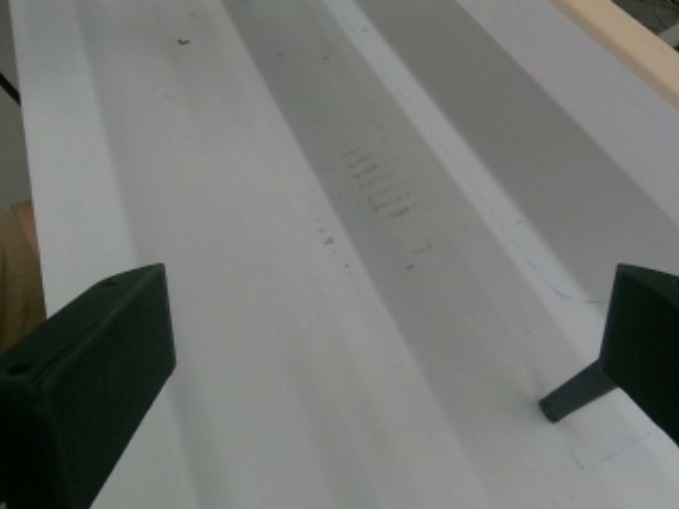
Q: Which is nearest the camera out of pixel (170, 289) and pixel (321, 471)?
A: pixel (321, 471)
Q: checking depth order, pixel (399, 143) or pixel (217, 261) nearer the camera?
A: pixel (217, 261)
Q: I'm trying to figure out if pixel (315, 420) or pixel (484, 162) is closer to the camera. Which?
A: pixel (315, 420)
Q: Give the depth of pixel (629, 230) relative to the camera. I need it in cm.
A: 29.7 cm
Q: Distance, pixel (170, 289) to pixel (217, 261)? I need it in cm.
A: 3.1 cm
